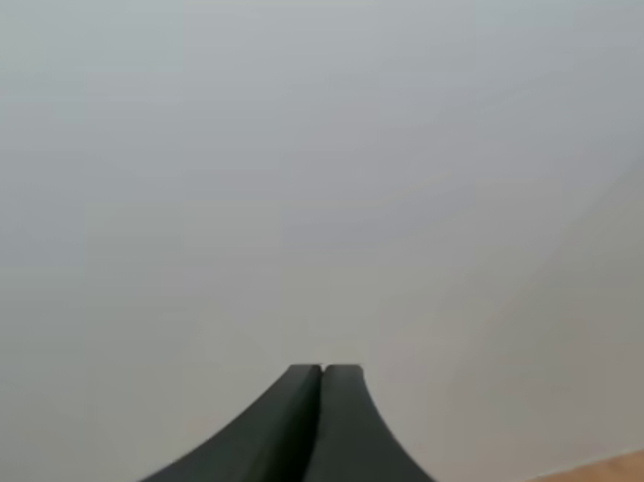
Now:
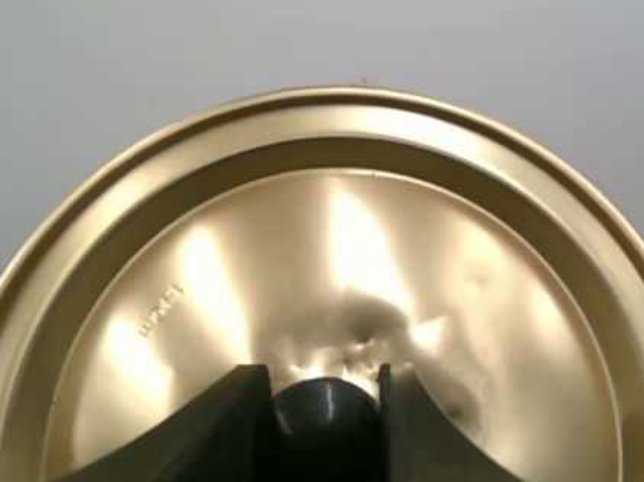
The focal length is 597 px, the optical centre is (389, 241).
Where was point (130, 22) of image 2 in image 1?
out of view
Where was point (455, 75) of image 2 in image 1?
out of view
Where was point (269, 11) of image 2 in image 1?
out of view
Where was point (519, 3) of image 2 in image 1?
out of view
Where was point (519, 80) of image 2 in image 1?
out of view
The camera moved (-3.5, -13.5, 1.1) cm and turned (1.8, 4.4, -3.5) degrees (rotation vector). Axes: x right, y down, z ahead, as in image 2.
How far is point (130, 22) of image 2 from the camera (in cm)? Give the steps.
In image 1: out of view, so can't triangulate
Depth by eye ~ 36.4 cm
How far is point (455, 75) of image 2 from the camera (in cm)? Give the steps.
In image 1: out of view, so can't triangulate
Depth by eye ~ 41.1 cm
